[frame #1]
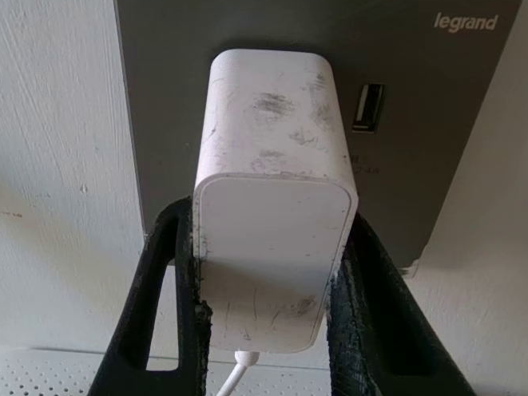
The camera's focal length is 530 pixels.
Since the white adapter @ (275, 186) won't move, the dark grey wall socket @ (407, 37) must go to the left in the image to meet it.
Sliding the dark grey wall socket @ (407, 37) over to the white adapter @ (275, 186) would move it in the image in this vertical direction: down.
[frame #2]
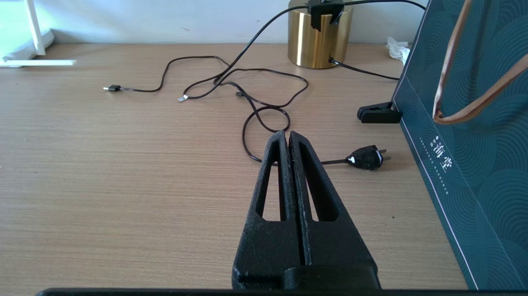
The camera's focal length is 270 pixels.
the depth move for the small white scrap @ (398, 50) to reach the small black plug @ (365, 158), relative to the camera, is closer
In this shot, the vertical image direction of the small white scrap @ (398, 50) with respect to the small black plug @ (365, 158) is up.
